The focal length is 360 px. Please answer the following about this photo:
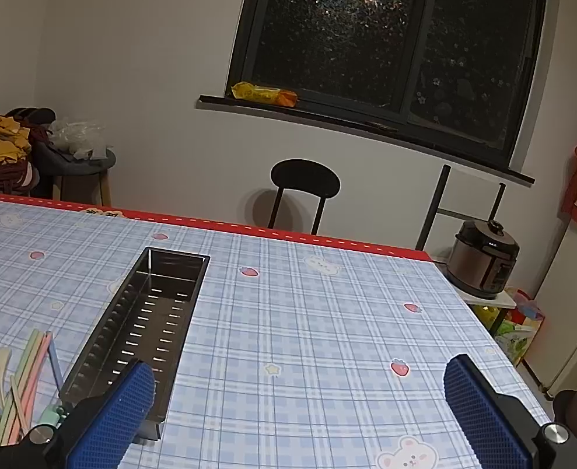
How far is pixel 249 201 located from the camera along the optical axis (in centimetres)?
145.8

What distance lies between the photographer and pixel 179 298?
460mm

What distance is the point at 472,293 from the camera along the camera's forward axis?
1.29 meters

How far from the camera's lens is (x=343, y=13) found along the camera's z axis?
4.208 ft

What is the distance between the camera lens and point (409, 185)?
1.48 metres

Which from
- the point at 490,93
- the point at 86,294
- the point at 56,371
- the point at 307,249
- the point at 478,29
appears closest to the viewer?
the point at 56,371

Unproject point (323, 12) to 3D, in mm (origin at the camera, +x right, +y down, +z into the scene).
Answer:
(138, -920, 1276)

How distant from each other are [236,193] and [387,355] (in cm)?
111.2

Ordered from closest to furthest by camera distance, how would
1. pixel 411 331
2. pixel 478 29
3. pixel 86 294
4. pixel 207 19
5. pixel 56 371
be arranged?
pixel 56 371
pixel 86 294
pixel 411 331
pixel 207 19
pixel 478 29

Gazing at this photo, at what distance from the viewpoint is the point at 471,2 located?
1260mm

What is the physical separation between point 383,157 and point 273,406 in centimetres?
126.9

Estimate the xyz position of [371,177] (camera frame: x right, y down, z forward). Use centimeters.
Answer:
(34.5, -23.9, 145.7)

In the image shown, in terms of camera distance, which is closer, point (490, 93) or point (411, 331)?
point (411, 331)

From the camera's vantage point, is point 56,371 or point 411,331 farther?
point 411,331

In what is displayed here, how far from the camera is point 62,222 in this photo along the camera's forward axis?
1.928 ft

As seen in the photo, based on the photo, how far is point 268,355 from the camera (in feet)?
1.30

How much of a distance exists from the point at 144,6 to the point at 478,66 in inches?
58.43

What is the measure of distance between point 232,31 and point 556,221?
1.89 metres

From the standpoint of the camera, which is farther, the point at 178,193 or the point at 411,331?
the point at 178,193

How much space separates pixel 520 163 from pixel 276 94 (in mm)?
1219

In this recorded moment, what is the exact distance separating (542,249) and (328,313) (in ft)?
5.93

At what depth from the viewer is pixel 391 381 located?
38.7 cm

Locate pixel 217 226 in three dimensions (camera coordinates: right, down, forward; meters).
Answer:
(-0.139, -0.016, 0.696)
